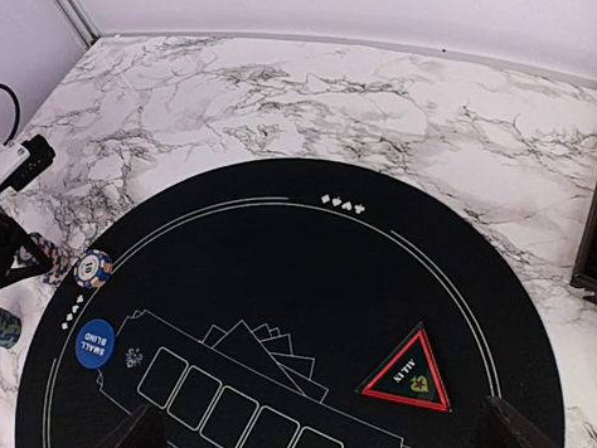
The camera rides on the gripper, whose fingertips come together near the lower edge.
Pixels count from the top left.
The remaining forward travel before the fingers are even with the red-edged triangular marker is 5.7 inches.
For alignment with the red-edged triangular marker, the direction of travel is right.
